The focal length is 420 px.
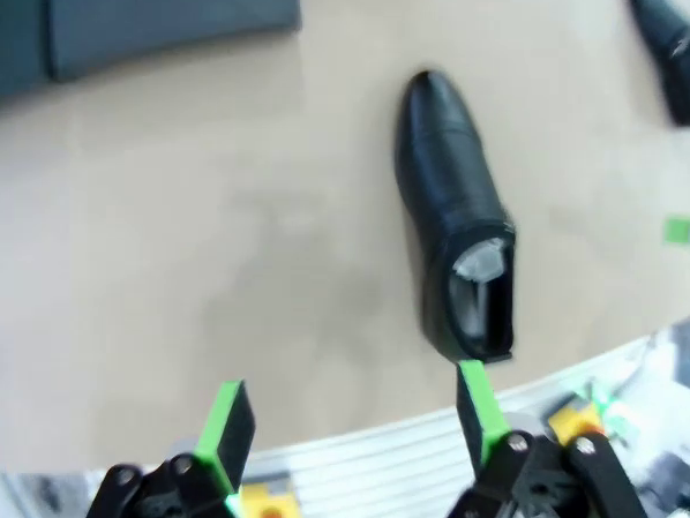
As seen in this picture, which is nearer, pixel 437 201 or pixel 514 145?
pixel 437 201

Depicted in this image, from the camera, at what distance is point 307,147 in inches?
14.52

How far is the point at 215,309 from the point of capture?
0.364m

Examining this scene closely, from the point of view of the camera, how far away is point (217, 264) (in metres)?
0.362

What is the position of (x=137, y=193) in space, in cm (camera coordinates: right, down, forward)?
(-18.7, -6.0, 34.3)

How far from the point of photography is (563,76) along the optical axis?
41.3cm

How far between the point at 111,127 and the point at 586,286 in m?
0.535

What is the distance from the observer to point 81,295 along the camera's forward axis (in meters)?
0.338

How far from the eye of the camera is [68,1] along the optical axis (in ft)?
0.806

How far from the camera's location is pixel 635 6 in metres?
0.414

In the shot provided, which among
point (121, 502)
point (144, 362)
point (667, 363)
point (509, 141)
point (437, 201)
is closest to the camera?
point (121, 502)

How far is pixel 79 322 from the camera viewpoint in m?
0.339

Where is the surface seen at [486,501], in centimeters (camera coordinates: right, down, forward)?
(2.9, 5.0, 7.4)

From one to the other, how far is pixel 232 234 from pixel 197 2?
0.667 ft

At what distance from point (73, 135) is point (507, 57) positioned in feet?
1.483

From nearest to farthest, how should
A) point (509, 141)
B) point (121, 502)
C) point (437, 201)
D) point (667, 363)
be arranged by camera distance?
point (121, 502), point (437, 201), point (509, 141), point (667, 363)

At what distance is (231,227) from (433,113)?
0.671ft

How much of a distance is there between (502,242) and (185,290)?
0.274 metres

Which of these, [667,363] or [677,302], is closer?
[677,302]

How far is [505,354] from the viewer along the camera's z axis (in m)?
0.334

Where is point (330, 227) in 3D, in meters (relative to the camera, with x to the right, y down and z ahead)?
(-0.013, -0.028, 0.378)

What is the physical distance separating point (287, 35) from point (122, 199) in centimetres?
21.6
